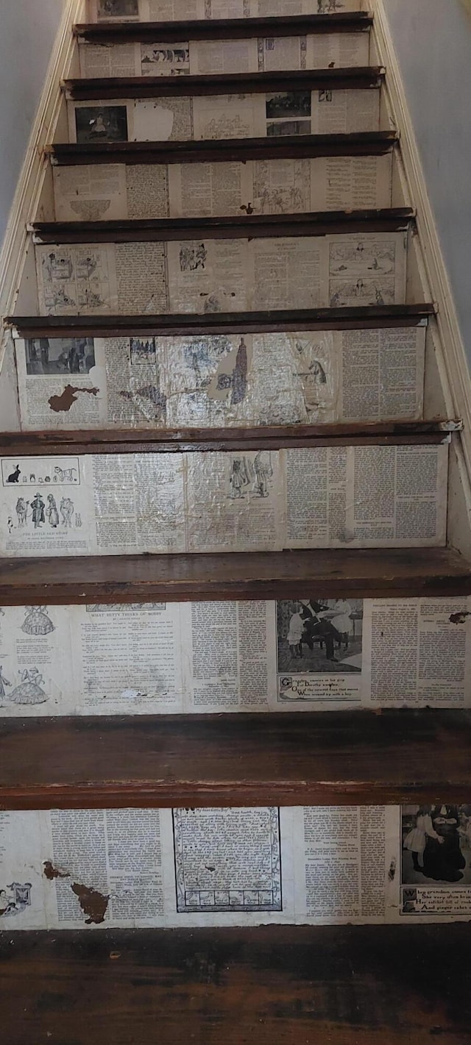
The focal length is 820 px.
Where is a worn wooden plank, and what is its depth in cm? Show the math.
Location: (225, 321)
Edges: (9, 324), (433, 315)
Apparent span = √((433 - 9)² + (324 - 315)²) = 424 px
Physical span ≈ 87.0 cm
Distance from the camera = focal length · physical span / apparent span = 820 · 87.0 / 424 = 168.3 cm
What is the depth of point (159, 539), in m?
1.58
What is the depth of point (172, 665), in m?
1.44
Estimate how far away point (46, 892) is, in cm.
142.5
